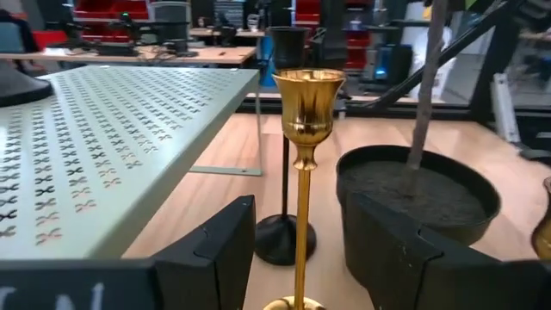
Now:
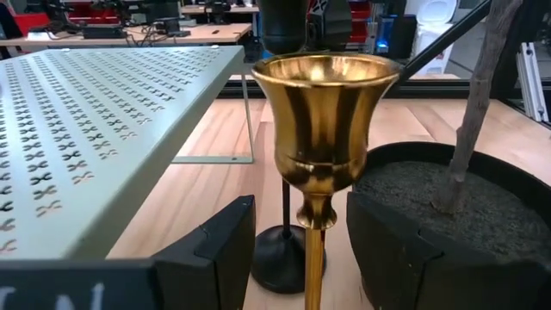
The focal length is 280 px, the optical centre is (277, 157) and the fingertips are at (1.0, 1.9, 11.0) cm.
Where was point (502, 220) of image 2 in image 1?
[450, 201]
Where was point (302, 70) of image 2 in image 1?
[298, 76]
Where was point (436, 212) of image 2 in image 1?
[399, 194]
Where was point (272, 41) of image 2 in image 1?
[280, 63]
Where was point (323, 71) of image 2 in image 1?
[309, 77]
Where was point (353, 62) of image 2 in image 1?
[325, 73]
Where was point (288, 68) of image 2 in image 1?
[291, 75]
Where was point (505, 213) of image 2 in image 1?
[454, 197]
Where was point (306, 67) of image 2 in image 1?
[300, 75]
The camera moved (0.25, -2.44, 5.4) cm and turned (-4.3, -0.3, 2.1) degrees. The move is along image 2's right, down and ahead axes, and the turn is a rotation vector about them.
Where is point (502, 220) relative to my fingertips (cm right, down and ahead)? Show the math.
Match in image 1: (450, 201)
Lens distortion: small
Corrected for the turn = (450, 201) rotated by (4.3, 0.3, -2.1) degrees = (452, 173)
Parallax in x = 452 − 502 = -50 px
Pixels from centre = 452 − 277 = 175 px
Depth = (focal length × move right − pixels from centre × move ahead) ÷ parallax = (280 × 0.25 − 175 × 5.4) ÷ (-50) = (70 − 945) ÷ (-50) = -875 ÷ (-50) = 17.5 cm
Right of the camera = (x − centre x) × depth ÷ focal length = (502 − 277) × 17.5 ÷ 280 = 14.1 cm
Down from the camera = (y − centre y) × depth ÷ focal length = (220 − 157) × 17.5 ÷ 280 = 3.9 cm
From the fingertips = (right, down, depth) − fingertips = (14.1, 3.9, 17.5) − (1.0, 1.9, 11.0) = (13.1, 2.0, 6.5) cm
Between the fingers? no
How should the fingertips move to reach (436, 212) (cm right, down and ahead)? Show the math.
Match in image 1: (399, 194)
Lens distortion: small
Corrected for the turn = (399, 194) rotated by (4.3, 0.3, -2.1) degrees = (401, 168)
Parallax in y = 168 − 212 = -44 px
Pixels from centre = 168 − 157 = 11 px
Depth = (focal length × move down − pixels from centre × move ahead) ÷ parallax = (280 × (-2.44) − 11 × 5.4) ÷ (-44) = (-683.2 − 59.4) ÷ (-44) = -742.6 ÷ (-44) = 16.9 cm
Right of the camera = (x − centre x) × depth ÷ focal length = (436 − 277) × 16.9 ÷ 280 = 9.6 cm
Down from the camera = (y − centre y) × depth ÷ focal length = (212 − 157) × 16.9 ÷ 280 = 3.3 cm
From the fingertips = (right, down, depth) − fingertips = (9.6, 3.3, 16.9) − (1.0, 1.9, 11.0) = (8.6, 1.4, 5.9) cm
Between the fingers? no
